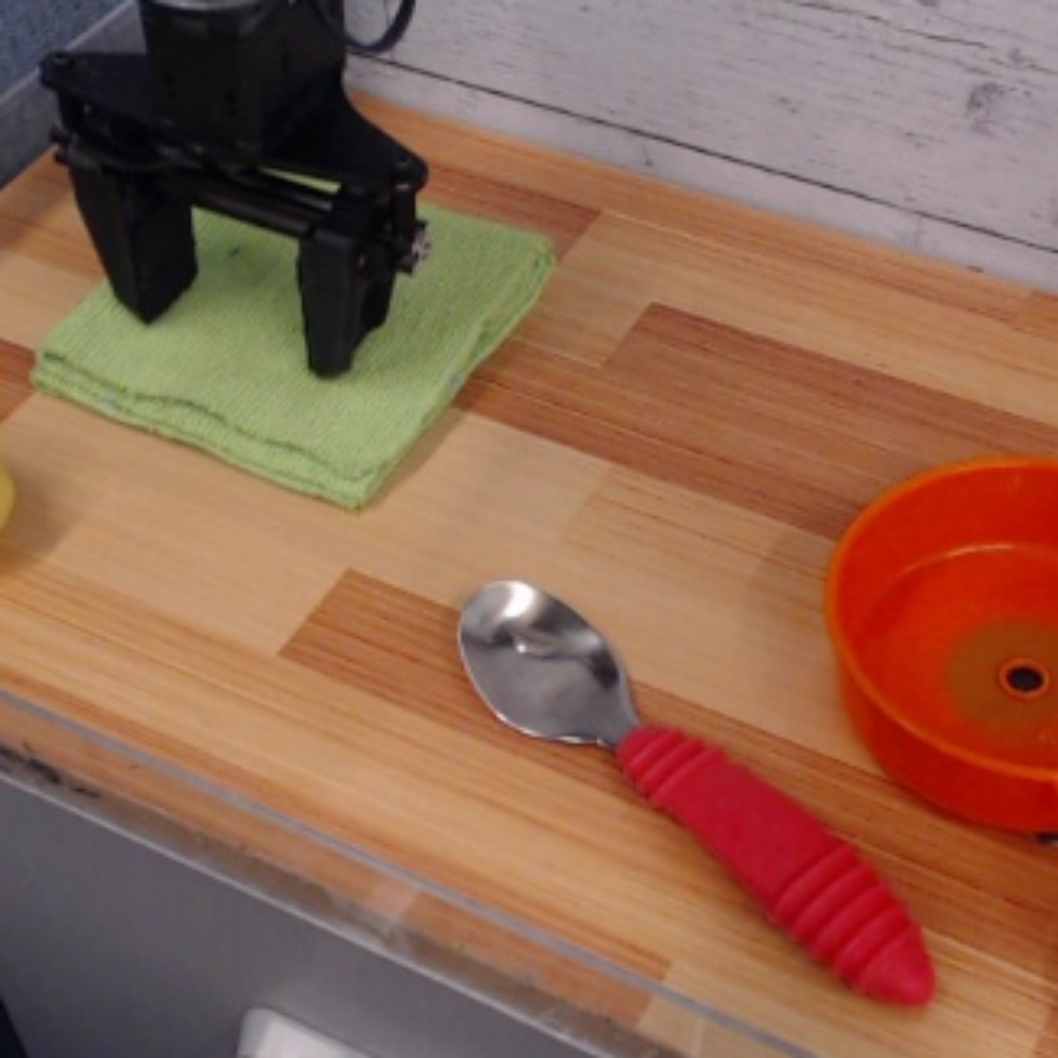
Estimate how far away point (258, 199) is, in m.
0.482
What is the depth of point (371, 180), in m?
0.460
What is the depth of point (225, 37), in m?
0.441
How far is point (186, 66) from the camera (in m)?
0.451
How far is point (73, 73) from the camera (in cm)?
48.2
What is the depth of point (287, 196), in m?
0.482
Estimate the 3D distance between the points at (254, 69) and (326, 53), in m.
0.036
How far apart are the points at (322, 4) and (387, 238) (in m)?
0.057
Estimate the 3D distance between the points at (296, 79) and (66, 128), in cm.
6.8
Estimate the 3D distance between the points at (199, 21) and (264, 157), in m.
0.036
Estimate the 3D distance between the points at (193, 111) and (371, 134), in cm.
4.2
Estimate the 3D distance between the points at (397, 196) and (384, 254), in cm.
1.8
